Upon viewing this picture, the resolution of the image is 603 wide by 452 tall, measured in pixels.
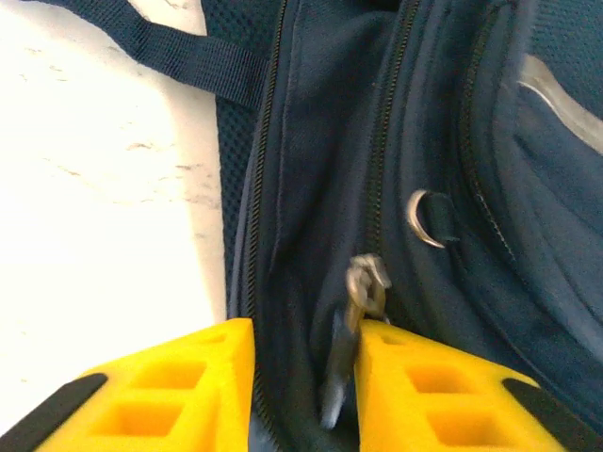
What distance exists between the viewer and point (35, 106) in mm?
147

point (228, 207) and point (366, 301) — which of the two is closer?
point (366, 301)

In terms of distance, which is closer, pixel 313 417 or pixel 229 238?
pixel 313 417

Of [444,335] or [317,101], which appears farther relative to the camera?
[317,101]

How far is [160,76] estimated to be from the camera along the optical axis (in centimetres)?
16.2

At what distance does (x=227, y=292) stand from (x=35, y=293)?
0.244ft

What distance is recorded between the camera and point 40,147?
5.78 inches

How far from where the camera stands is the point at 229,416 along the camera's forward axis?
0.074 m

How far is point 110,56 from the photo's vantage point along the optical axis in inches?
6.17

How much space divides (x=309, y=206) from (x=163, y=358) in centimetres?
6.7

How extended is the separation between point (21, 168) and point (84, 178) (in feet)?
0.075

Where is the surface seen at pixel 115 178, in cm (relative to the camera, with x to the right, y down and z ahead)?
(-7.8, -1.9, 15.4)

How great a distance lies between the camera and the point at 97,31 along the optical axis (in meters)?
0.156

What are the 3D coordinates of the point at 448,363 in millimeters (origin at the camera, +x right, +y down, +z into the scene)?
(28, 27, 70)

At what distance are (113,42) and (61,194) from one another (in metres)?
0.069

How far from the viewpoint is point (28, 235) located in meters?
0.144

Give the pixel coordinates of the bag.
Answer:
(424, 113)

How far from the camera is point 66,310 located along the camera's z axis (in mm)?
145
